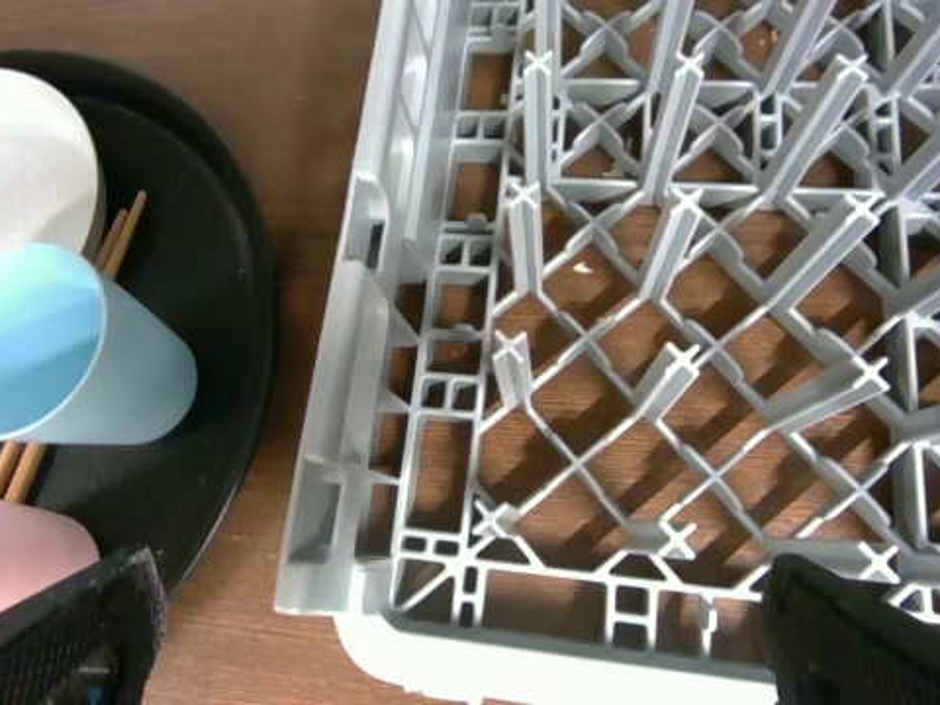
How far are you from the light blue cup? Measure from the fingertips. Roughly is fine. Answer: 261 millimetres
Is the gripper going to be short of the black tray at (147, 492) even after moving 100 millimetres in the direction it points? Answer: yep
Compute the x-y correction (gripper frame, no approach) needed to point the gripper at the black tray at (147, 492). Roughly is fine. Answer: left: 148 millimetres, then down: 114 millimetres
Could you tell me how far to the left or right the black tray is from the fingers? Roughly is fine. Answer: left: 148 millimetres
